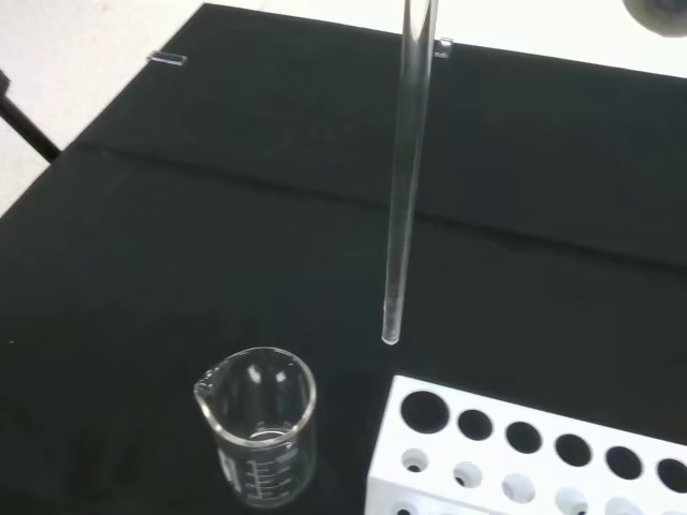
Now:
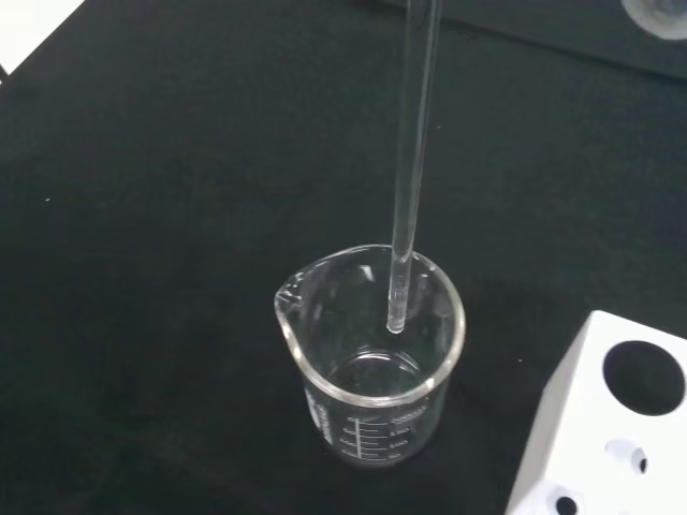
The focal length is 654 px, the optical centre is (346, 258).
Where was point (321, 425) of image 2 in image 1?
[231, 477]
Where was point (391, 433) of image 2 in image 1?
[278, 471]
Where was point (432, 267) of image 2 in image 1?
[294, 358]
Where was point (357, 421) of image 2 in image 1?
[254, 462]
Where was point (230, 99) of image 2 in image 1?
[150, 255]
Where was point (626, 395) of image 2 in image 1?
[416, 424]
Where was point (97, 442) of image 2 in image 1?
out of view
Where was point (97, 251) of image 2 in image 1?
[54, 378]
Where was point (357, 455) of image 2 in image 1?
[259, 496]
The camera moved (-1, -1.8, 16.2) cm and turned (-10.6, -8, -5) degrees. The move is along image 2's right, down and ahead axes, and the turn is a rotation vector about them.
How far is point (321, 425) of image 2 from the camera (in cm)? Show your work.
Same point in image 1: (231, 477)
Lens distortion: small
With the camera's turn undone = (231, 477) rotated by (10.6, 8, 5) degrees = (314, 340)
Disparity in y = 340 - 425 = -85 px
Pixels from centre = 340 - 258 = 82 px
Depth = (focal length × move down - pixels from centre × move ahead) / disparity = (654 × (-1.8) - 82 × 16.2) / (-85) = (-1177.2 - 1328.4) / (-85) = -2505.6 / (-85) = 29.5 cm
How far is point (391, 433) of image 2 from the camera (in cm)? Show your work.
Same point in image 1: (278, 471)
Lens distortion: small
With the camera's turn undone = (278, 471) rotated by (10.6, 8, 5) degrees = (358, 340)
Disparity in y = 340 - 433 = -93 px
Pixels from centre = 340 - 258 = 82 px
Depth = (focal length × move down - pixels from centre × move ahead) / disparity = (654 × (-1.8) - 82 × 16.2) / (-93) = (-1177.2 - 1328.4) / (-93) = -2505.6 / (-93) = 26.9 cm
